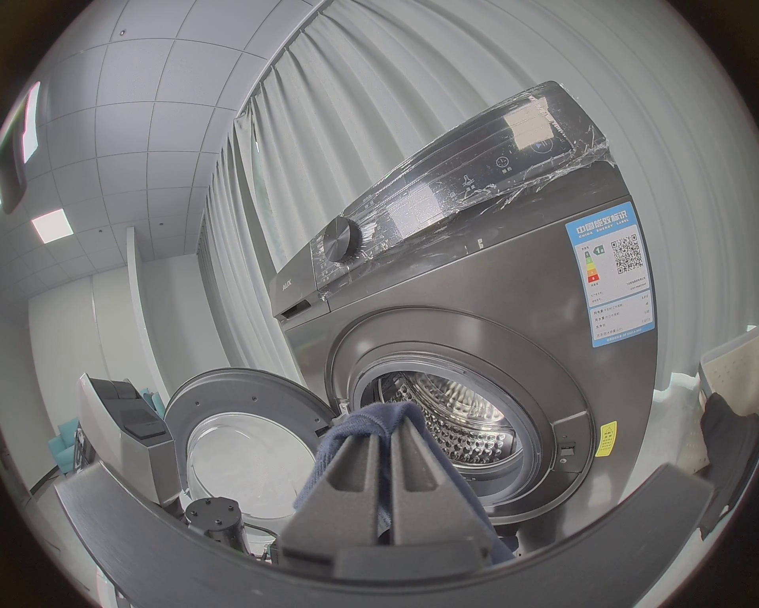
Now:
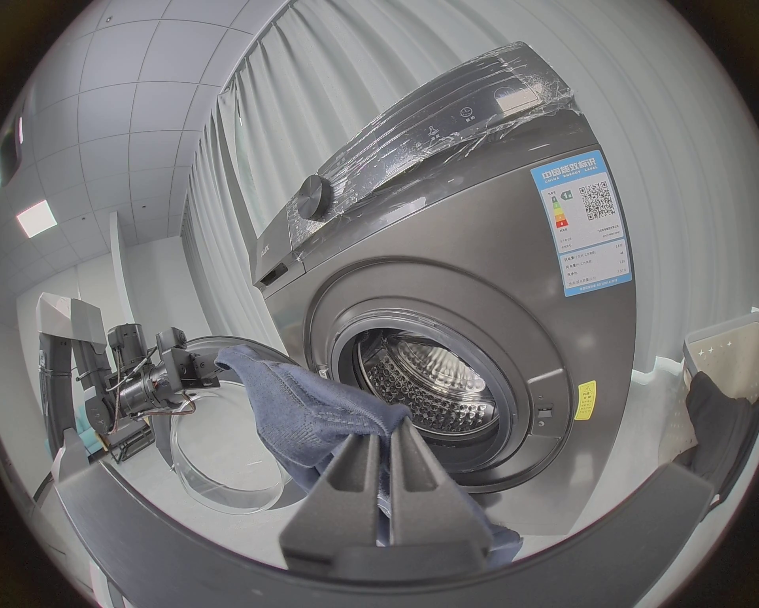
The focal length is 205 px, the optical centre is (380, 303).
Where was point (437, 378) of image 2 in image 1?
[454, 406]
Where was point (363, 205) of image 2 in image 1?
[394, 253]
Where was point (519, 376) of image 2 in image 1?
[544, 418]
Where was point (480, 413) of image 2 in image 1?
[499, 443]
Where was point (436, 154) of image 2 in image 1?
[472, 206]
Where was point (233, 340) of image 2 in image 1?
[251, 372]
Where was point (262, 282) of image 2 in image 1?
[283, 315]
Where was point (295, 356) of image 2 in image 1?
[315, 389]
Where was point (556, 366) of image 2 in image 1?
[580, 409]
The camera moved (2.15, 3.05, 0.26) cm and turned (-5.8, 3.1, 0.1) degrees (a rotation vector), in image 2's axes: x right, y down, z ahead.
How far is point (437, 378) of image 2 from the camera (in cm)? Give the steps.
In image 1: (454, 406)
Lens distortion: too large to triangulate
Depth by eye ~ 59.7 cm
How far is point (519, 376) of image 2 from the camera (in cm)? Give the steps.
In image 1: (544, 418)
Lens distortion: too large to triangulate
Depth by eye ~ 19.3 cm
